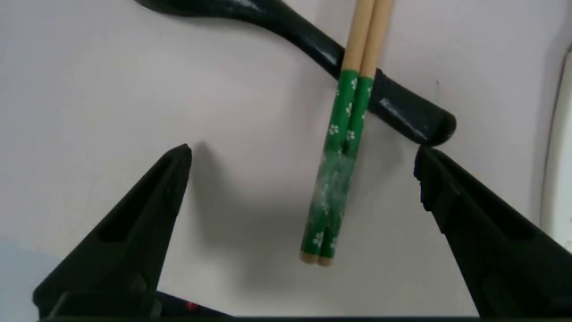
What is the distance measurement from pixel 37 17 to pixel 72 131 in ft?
0.216

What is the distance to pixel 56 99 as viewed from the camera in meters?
0.156

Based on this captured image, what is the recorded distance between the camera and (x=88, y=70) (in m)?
0.157

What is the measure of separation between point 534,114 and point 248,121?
159mm

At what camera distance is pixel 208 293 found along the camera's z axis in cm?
15.2

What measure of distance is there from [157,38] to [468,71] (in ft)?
0.566

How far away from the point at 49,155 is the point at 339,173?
152mm

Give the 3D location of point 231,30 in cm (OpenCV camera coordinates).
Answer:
(-2.8, -7.1, 16.0)

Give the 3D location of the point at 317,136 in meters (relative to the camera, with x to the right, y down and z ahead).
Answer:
(0.019, -0.013, 0.158)

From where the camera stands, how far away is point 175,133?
15.7cm

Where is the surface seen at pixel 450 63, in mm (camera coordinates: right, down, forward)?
(93, -54, 159)

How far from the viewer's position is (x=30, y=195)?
153 mm

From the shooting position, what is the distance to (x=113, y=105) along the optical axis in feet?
0.514

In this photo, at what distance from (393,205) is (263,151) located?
7.6 centimetres

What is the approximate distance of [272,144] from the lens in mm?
158

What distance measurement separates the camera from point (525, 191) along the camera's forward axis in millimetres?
161

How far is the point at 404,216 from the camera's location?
0.514 ft

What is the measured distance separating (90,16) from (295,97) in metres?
0.121
